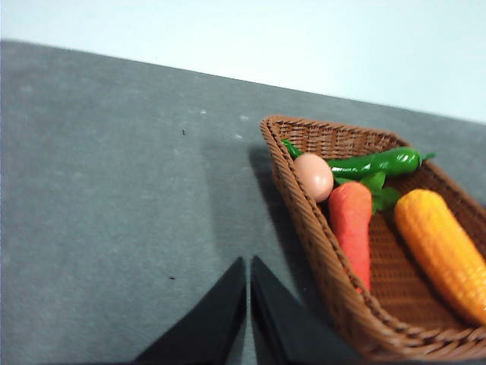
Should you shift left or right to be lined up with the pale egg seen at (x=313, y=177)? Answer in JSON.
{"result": "right"}

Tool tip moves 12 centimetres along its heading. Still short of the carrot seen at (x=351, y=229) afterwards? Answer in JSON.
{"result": true}

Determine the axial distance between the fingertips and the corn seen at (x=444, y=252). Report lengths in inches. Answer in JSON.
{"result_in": 5.8}

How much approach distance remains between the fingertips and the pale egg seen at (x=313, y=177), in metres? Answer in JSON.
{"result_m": 0.225}

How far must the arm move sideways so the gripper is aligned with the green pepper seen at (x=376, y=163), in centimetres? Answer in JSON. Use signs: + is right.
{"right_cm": 14.8}

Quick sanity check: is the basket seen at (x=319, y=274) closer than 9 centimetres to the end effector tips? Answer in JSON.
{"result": false}

